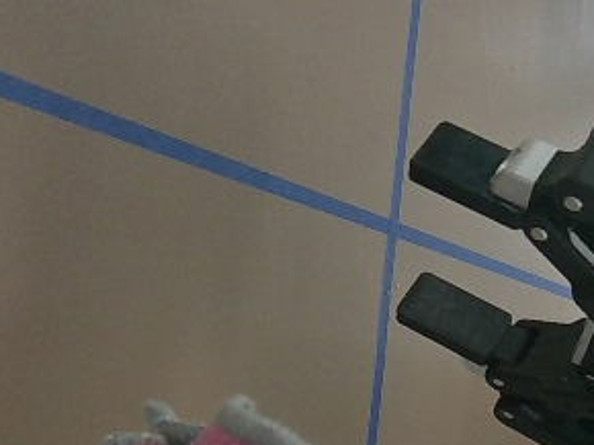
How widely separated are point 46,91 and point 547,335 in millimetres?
232

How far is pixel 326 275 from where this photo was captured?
0.57m

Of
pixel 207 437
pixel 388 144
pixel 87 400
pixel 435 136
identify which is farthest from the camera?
pixel 388 144

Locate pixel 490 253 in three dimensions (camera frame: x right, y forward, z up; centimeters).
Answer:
(15.1, 73.5, -2.4)

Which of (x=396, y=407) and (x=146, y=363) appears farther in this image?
(x=396, y=407)

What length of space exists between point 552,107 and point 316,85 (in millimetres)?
344

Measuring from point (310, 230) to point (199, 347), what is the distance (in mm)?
108

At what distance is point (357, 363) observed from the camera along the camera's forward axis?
1.932 ft

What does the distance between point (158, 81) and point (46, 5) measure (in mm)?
66

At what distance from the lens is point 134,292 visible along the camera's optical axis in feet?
1.48

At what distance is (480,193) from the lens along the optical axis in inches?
10.45

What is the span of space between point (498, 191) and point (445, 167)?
0.02 metres

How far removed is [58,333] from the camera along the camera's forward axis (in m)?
0.42

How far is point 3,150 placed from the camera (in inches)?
15.75

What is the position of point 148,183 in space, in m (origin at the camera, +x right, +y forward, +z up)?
(-0.068, 0.460, 0.018)

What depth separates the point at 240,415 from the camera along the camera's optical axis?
14.1 cm

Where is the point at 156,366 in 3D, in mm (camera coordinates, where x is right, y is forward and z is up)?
(-66, 460, -68)

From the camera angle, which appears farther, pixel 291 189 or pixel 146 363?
pixel 291 189

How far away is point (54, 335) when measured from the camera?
416mm

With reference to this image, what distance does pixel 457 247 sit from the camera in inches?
27.28

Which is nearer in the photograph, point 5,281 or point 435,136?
point 435,136

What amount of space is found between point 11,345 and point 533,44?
21.57 inches

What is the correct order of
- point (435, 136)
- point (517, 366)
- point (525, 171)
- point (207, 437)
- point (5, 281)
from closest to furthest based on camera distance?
point (207, 437)
point (525, 171)
point (435, 136)
point (517, 366)
point (5, 281)
